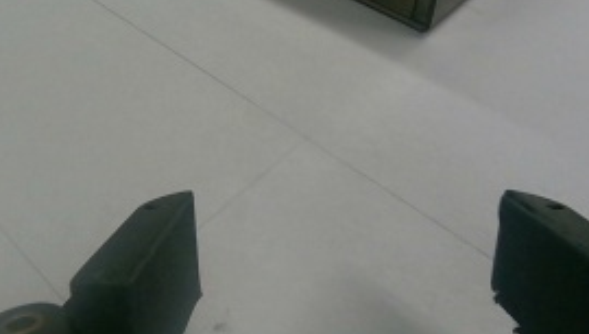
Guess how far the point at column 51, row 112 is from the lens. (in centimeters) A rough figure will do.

18

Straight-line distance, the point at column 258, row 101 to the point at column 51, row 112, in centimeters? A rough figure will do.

8

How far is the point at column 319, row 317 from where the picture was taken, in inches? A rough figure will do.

5

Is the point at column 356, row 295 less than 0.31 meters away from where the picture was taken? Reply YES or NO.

YES

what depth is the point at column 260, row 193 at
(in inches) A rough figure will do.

6

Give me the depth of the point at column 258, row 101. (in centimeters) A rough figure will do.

18

